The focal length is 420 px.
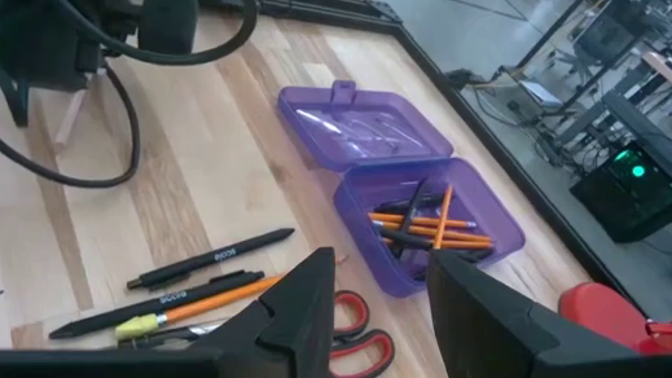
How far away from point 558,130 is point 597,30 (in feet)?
2.824

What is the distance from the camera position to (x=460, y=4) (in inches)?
173.88

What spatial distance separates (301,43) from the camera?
2.024 feet

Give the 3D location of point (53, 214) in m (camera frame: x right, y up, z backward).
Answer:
(-0.202, -0.018, -0.302)

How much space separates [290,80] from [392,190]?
0.644ft

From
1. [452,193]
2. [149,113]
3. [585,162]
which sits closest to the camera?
[149,113]

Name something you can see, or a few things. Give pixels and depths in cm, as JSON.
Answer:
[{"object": "tabletop", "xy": [91, 145], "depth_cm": 35.2}]

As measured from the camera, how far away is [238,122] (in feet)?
1.479

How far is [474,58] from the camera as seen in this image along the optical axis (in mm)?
3544

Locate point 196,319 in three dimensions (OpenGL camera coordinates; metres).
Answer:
(-0.100, -0.093, -0.301)

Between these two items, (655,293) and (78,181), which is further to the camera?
(655,293)

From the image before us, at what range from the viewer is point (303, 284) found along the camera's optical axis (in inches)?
3.25

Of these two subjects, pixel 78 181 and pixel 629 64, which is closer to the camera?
pixel 78 181

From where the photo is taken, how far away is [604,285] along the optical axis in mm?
565

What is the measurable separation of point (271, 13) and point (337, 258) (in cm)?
41.1

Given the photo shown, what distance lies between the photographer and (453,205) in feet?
1.735

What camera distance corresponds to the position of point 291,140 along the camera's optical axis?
47.1 centimetres

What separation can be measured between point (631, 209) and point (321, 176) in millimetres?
2744
